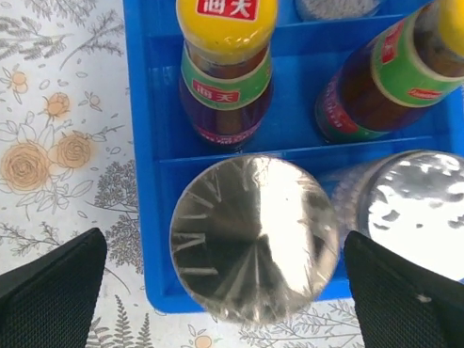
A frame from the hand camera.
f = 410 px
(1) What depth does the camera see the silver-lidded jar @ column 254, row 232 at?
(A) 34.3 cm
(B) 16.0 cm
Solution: B
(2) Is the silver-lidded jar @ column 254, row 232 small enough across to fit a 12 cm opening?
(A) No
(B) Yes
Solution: B
